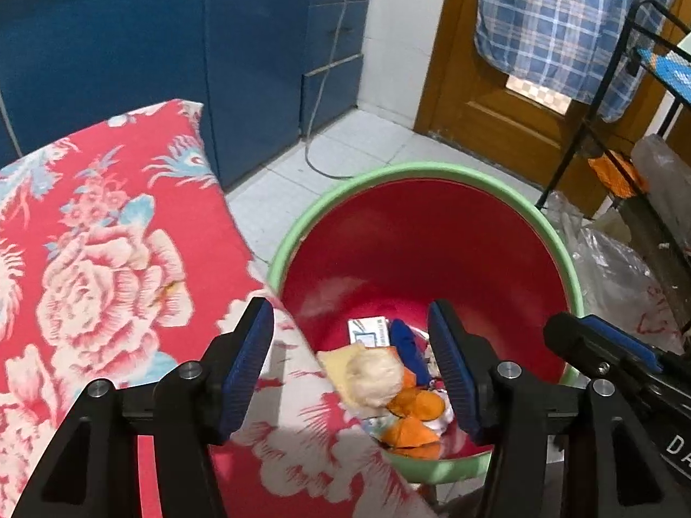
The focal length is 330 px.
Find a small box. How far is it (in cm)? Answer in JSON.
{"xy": [369, 330], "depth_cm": 42.5}
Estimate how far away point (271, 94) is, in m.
0.94
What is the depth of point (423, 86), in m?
1.24
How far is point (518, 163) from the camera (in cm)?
122.9
